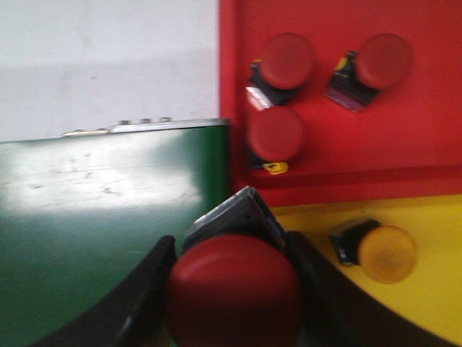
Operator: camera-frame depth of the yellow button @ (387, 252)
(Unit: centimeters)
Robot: 23.4
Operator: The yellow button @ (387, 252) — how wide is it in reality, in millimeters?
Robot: 37
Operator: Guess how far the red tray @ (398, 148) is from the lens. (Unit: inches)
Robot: 12.2
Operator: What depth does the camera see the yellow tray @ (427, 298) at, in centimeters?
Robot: 30.7
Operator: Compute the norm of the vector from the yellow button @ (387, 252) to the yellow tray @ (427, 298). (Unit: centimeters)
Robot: 11.4
